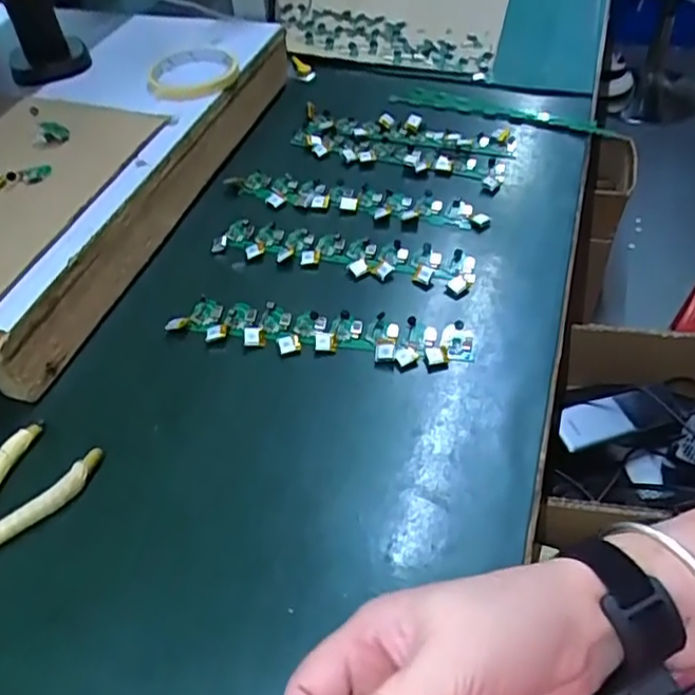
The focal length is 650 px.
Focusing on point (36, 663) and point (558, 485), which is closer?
point (36, 663)

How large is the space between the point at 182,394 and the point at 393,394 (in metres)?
0.153

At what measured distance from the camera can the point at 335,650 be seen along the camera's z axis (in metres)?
0.272

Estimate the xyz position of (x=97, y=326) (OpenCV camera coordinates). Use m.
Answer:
(-0.199, -0.016, 0.519)

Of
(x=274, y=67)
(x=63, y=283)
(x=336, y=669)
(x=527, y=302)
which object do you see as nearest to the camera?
(x=336, y=669)

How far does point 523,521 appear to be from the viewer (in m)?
0.399

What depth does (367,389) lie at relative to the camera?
470 millimetres

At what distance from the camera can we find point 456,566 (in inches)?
14.89

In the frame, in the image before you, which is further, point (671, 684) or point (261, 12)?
point (261, 12)

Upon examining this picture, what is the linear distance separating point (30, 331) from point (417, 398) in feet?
0.891

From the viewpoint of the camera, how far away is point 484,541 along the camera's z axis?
0.388 meters

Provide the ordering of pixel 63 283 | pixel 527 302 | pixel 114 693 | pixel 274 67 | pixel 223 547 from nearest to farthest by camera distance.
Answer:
1. pixel 114 693
2. pixel 223 547
3. pixel 63 283
4. pixel 527 302
5. pixel 274 67

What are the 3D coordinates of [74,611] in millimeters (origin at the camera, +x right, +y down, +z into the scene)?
(-154, 148, 367)

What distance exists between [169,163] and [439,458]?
35.4 centimetres

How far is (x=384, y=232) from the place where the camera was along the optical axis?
59.4cm

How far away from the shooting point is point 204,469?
0.431 m

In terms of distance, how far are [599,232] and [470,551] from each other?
110.4cm

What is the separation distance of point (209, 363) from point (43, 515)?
0.153 meters

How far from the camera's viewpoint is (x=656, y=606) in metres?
0.273

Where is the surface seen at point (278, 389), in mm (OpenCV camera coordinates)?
(-50, 30, 470)

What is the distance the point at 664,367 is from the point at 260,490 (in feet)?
1.612

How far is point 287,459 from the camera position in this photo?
17.32 inches

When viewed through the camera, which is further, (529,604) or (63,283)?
(63,283)
